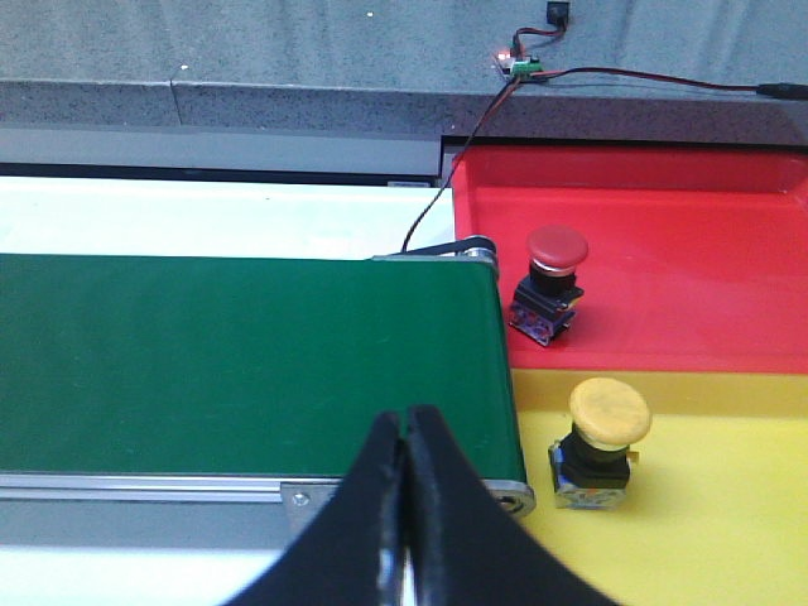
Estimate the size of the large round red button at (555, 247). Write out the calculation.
True size ≈ 3.6 cm
Edges: (528, 247), (587, 247)
Size in pixels = 587 − 528 = 59 px
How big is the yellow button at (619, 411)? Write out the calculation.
True size ≈ 3.6 cm
Edges: (571, 411), (649, 411)
Size in pixels = 649 − 571 = 78 px
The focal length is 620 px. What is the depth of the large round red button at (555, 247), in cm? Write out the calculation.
Distance = focal length × true size ÷ size in pixels = 620 × 3.6 ÷ 59 = 37.8 cm
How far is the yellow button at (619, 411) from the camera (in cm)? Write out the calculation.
Distance = focal length × true size ÷ size in pixels = 620 × 3.6 ÷ 78 = 28.6 cm
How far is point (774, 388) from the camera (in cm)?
37.2
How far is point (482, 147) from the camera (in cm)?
54.2
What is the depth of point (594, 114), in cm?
50.5
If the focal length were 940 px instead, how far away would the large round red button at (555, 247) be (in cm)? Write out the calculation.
Distance = focal length × true size ÷ size in pixels = 940 × 3.6 ÷ 59 = 57.4 cm
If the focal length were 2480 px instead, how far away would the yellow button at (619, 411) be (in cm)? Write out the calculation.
Distance = focal length × true size ÷ size in pixels = 2480 × 3.6 ÷ 78 = 114.5 cm
